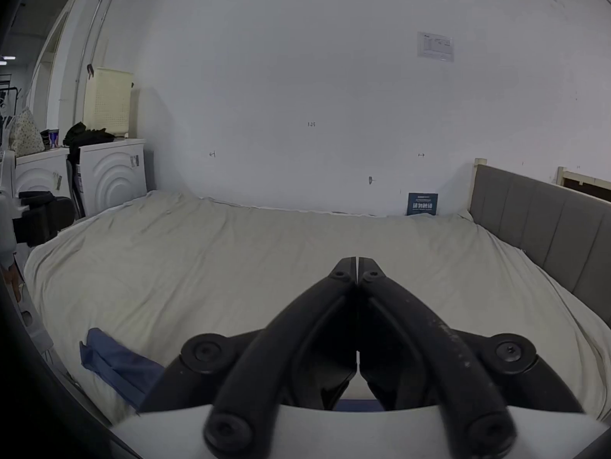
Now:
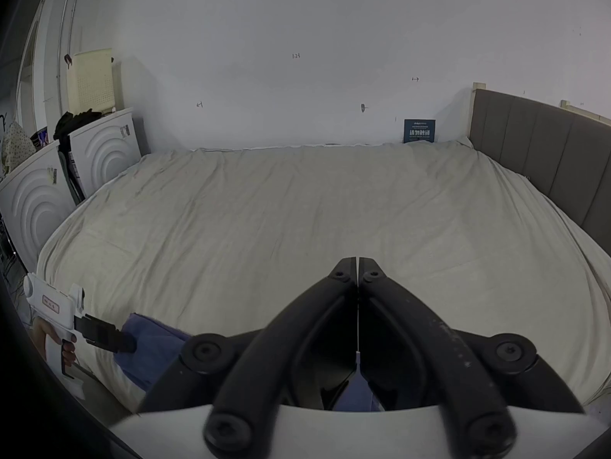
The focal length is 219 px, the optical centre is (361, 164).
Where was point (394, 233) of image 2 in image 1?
hidden
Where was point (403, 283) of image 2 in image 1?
hidden
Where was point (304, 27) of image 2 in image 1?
[321, 98]
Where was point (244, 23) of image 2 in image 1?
[265, 84]
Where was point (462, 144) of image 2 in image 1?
[463, 217]
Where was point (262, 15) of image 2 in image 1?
[282, 79]
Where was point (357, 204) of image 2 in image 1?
hidden
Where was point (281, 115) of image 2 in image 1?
[291, 179]
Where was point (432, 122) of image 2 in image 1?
[435, 196]
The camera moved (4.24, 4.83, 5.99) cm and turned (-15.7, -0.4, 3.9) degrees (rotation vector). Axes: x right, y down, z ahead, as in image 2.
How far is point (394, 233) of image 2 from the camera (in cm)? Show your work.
Match in image 1: hidden, so can't triangulate
Depth by eye ≈ 48.3 cm
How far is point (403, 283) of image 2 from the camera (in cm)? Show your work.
Match in image 1: hidden, so can't triangulate
Depth by eye ≈ 36.4 cm
